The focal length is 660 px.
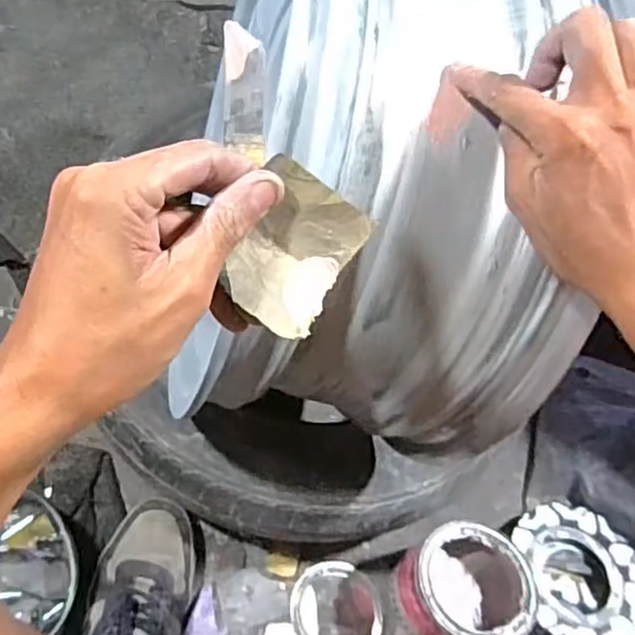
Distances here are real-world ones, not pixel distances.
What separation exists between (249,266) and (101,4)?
0.965 m

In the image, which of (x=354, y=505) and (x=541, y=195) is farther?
(x=354, y=505)

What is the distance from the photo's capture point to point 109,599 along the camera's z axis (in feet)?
2.206

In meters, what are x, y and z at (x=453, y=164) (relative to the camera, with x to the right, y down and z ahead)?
(0.077, -0.095, 0.414)

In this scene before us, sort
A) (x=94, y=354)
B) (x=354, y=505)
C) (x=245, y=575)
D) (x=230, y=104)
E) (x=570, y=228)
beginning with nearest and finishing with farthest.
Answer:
(x=94, y=354)
(x=230, y=104)
(x=570, y=228)
(x=354, y=505)
(x=245, y=575)

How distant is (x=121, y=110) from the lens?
0.934 metres

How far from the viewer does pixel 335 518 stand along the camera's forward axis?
64.8cm

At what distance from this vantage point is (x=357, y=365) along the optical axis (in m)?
0.485

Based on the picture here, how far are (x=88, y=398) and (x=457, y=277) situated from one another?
270 millimetres

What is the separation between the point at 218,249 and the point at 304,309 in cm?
5.1

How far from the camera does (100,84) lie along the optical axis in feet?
3.104

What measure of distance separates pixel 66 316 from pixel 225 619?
60.2 centimetres

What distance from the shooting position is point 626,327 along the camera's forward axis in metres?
0.357

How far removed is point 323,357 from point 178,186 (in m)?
0.251

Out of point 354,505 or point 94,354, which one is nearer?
point 94,354

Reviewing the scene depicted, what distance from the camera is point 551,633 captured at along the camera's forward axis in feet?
2.501

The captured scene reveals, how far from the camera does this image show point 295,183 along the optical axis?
27.7 cm

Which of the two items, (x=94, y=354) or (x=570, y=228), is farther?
(x=570, y=228)

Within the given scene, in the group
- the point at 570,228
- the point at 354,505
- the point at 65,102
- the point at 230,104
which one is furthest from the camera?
the point at 65,102

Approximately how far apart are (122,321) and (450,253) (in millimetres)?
251

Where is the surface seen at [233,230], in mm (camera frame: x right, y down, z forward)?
(-35, -36, 261)

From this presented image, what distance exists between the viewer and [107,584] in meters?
0.683

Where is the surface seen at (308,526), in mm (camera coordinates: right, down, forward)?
(-16, 190, 653)
